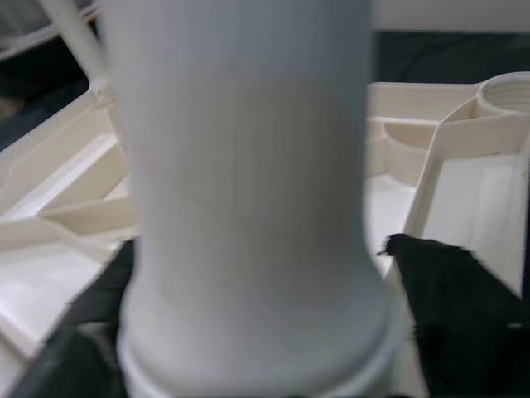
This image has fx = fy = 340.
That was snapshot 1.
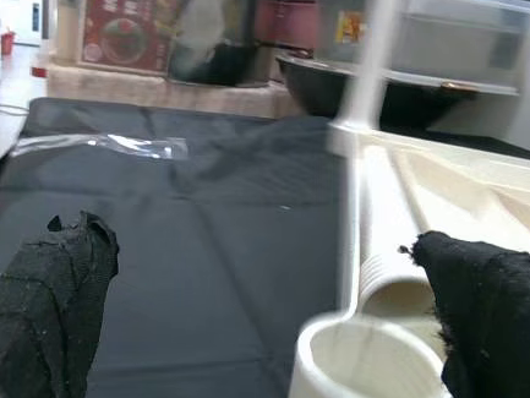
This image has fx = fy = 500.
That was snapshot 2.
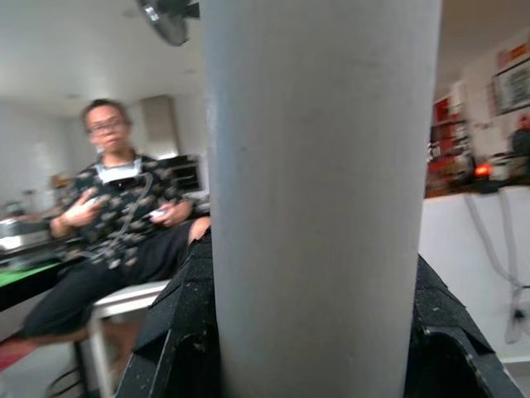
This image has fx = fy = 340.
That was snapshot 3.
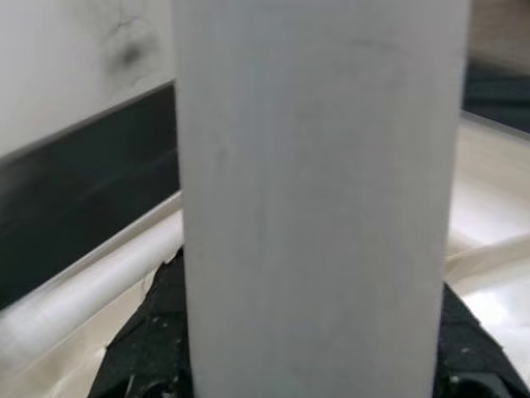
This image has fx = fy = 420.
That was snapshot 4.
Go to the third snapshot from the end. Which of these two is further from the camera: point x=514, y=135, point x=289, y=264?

point x=514, y=135

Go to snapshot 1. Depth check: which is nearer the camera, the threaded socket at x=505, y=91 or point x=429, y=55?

threaded socket at x=505, y=91

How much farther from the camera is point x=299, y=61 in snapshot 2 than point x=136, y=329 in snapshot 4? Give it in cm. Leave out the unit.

79.1

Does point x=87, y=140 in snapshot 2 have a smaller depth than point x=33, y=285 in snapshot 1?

No

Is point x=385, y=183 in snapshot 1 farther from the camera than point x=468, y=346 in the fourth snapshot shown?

Yes

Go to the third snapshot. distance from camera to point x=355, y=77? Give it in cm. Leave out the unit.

5.0

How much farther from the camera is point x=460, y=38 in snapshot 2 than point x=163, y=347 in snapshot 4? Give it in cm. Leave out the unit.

74.6

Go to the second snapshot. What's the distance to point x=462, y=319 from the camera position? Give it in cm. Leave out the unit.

9.0

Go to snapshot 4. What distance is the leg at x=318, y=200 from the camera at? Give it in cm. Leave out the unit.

5.2

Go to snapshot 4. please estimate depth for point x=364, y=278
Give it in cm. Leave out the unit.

5.3

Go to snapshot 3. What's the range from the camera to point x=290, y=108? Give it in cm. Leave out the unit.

5.2

